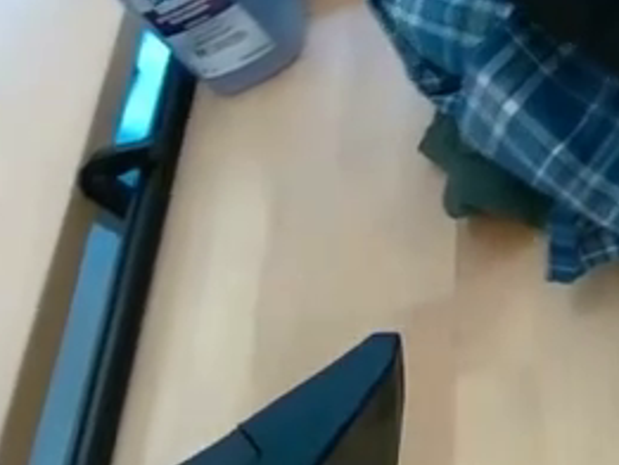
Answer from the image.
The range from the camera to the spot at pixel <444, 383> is 40.1 centimetres.
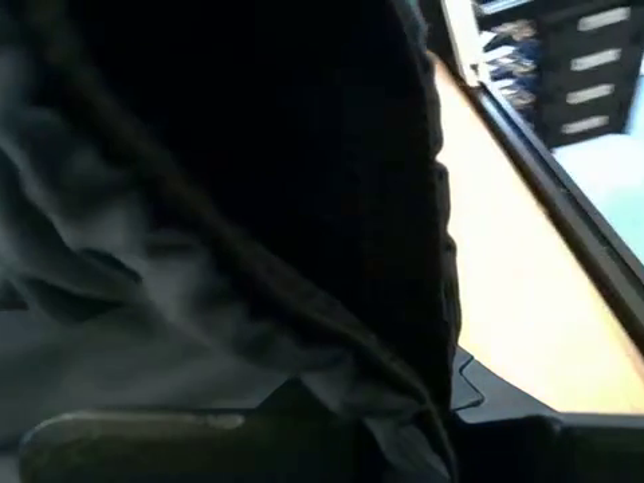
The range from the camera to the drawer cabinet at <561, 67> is 50.4 centimetres.
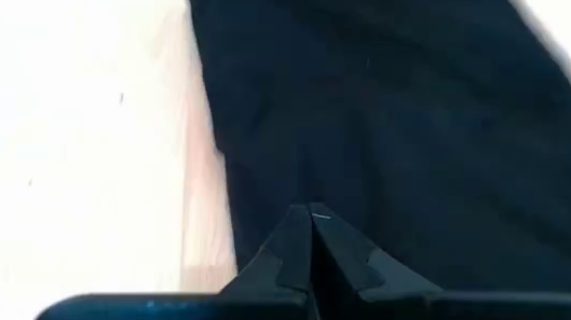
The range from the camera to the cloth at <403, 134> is 20.3 centimetres.
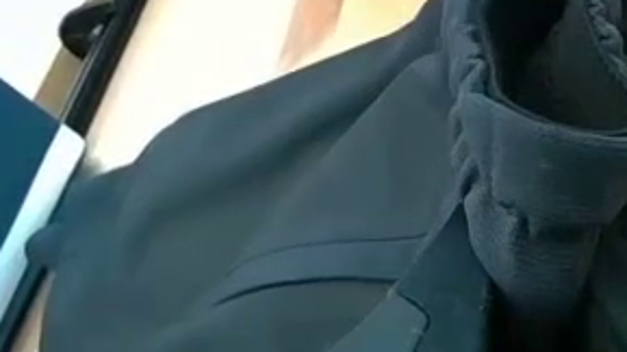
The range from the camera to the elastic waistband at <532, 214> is 7.7 centimetres.
